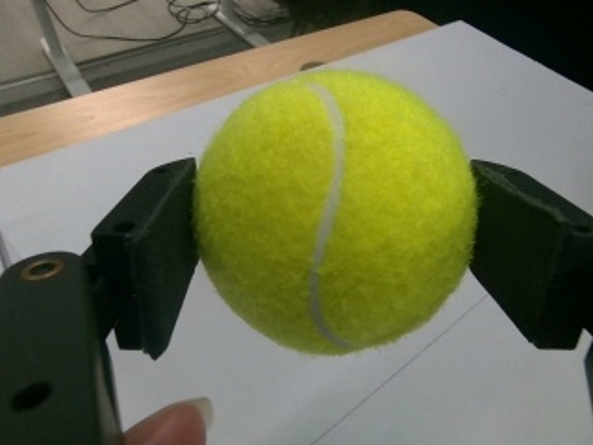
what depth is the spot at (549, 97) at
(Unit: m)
0.469
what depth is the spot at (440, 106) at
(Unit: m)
0.431
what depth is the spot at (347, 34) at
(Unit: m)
0.576
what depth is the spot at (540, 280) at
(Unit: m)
0.079
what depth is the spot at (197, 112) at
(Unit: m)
0.389
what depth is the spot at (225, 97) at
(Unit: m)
0.409
